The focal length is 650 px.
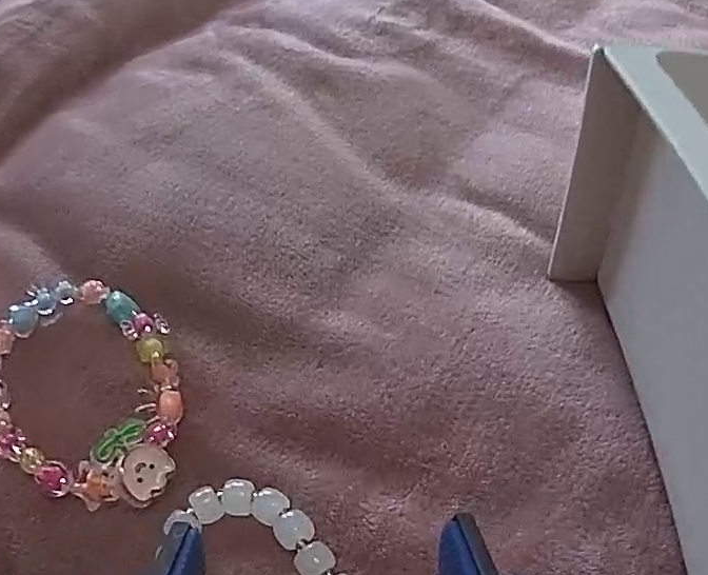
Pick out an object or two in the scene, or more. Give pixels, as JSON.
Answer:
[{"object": "colourful bead bracelet", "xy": [81, 393]}]

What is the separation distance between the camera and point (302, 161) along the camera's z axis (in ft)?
0.86

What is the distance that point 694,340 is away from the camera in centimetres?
15.2

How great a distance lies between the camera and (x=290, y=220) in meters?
0.24

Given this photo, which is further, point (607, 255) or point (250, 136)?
point (250, 136)

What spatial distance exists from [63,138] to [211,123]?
0.07 metres

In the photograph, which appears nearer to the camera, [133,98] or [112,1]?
[133,98]

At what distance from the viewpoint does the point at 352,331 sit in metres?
0.21

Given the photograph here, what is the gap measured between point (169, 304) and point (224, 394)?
0.04m

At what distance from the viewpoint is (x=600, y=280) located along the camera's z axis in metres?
0.23

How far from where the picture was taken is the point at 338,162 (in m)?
0.27

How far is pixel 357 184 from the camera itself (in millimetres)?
260

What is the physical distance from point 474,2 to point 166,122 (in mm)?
206

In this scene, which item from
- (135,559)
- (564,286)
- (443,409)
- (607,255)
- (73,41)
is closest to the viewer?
(135,559)

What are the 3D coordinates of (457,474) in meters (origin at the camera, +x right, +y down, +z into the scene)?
(0.030, 0.053, 0.180)

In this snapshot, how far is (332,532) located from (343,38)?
0.824 feet

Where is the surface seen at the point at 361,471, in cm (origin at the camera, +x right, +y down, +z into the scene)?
(0.2, 5.2, 18.0)

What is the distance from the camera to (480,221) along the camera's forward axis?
0.25 metres
